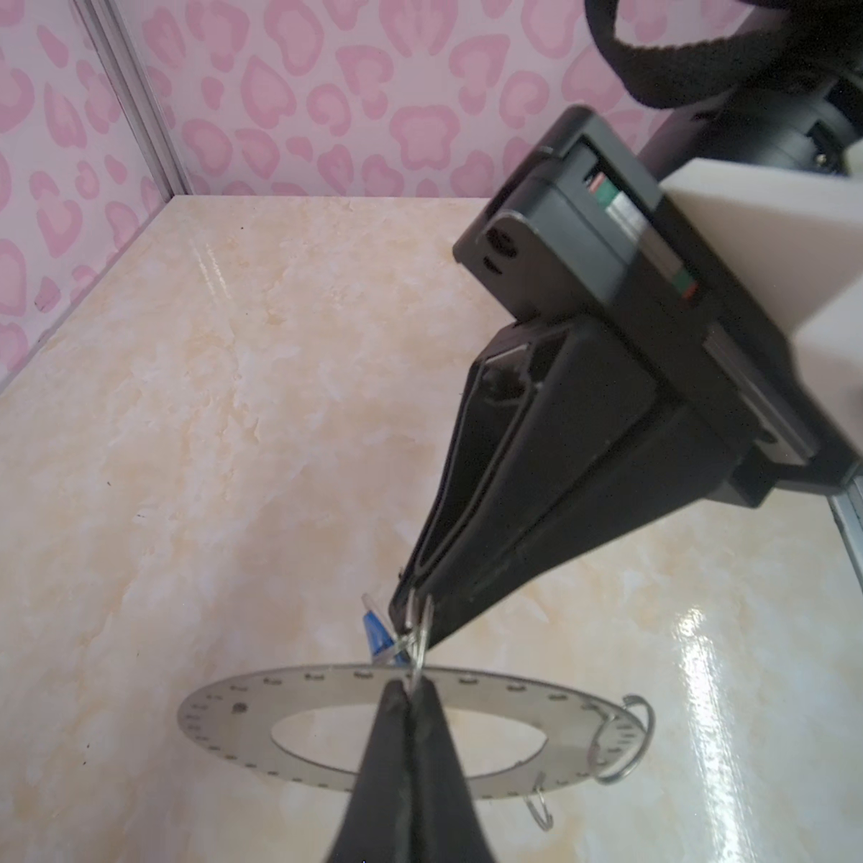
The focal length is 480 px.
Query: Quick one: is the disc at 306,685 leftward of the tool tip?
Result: yep
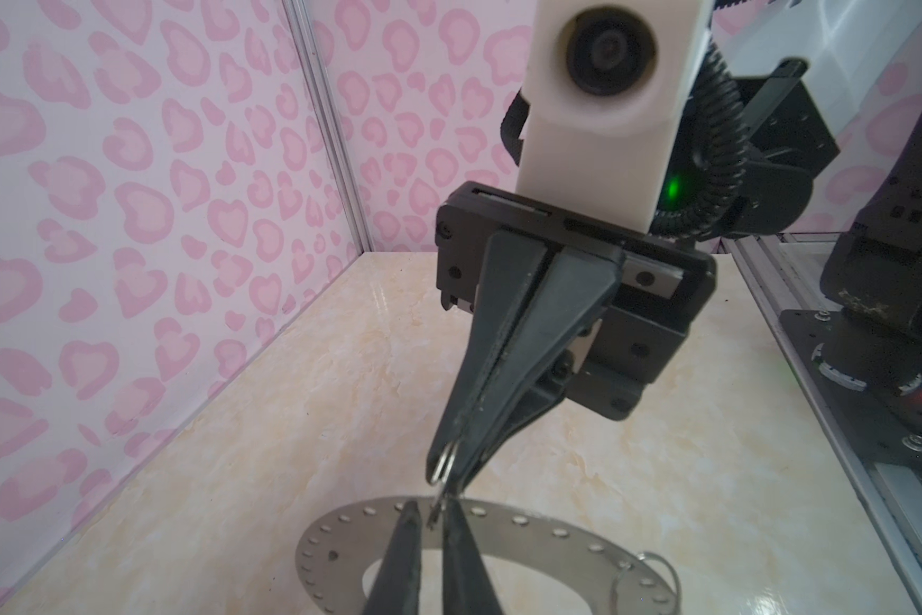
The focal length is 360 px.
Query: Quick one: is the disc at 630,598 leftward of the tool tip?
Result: nope
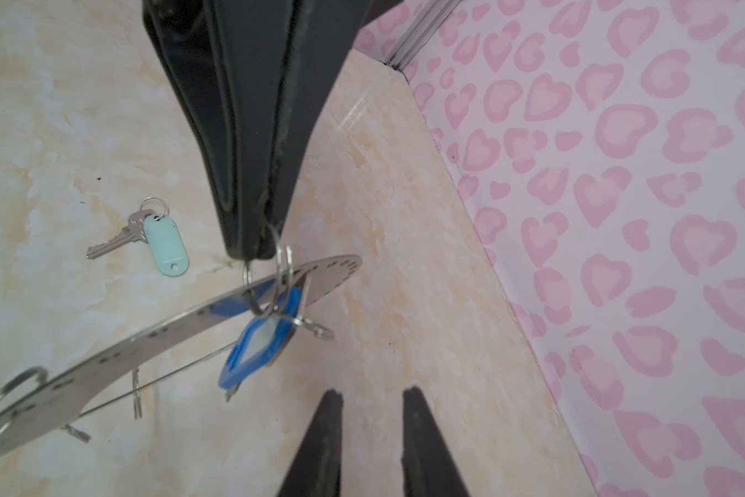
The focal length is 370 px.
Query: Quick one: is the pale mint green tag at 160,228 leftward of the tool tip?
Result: yep
